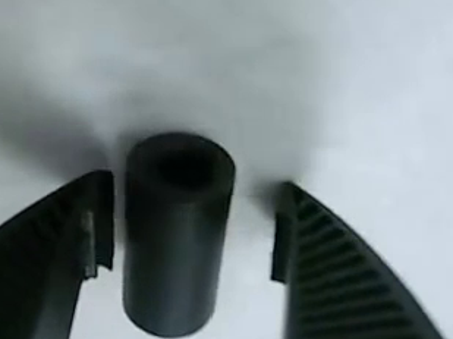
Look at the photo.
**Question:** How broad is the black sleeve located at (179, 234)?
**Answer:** roughly 1.8 centimeters

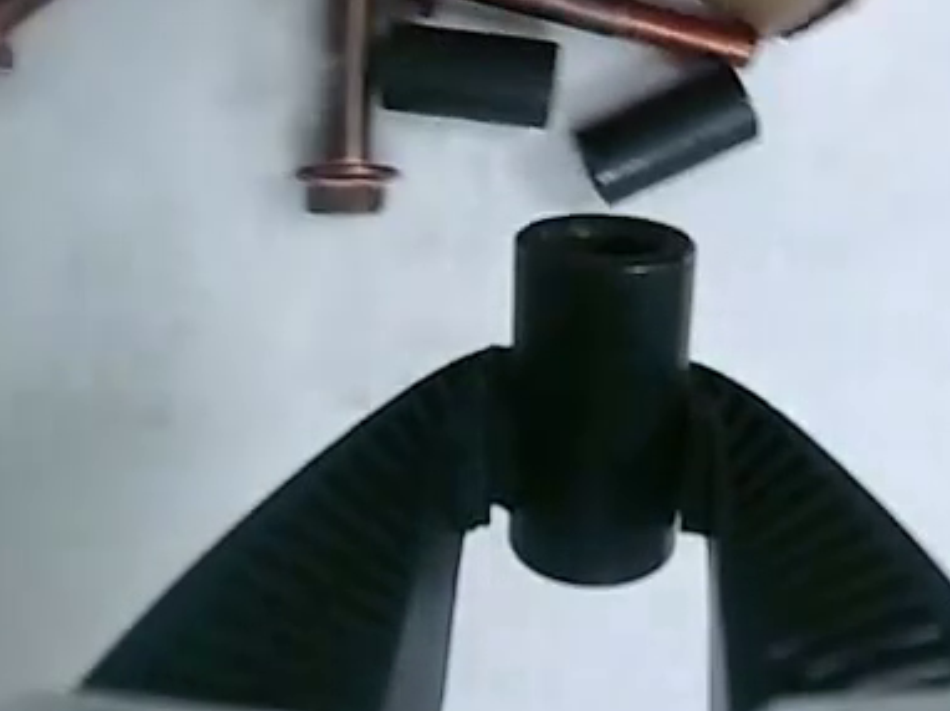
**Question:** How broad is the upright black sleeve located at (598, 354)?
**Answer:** roughly 2.1 centimeters

